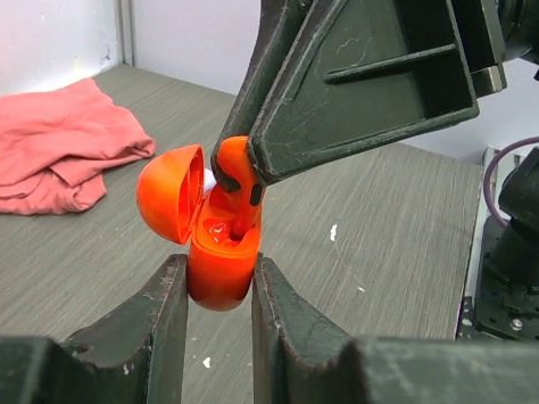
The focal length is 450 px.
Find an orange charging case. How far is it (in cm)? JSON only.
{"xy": [220, 221], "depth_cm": 13.3}
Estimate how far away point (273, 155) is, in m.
0.118
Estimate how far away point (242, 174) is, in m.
0.123
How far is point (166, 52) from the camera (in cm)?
91.6
